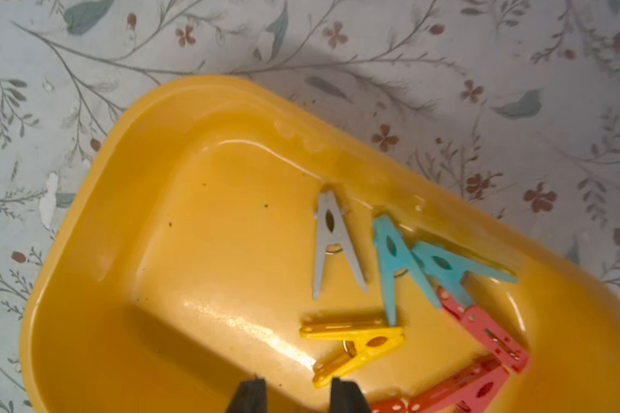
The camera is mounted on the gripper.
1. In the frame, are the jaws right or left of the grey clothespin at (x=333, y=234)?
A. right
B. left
B
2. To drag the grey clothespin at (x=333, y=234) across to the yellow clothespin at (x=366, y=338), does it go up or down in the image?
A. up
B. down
B
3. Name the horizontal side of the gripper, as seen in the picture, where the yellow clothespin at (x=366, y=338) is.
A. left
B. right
B
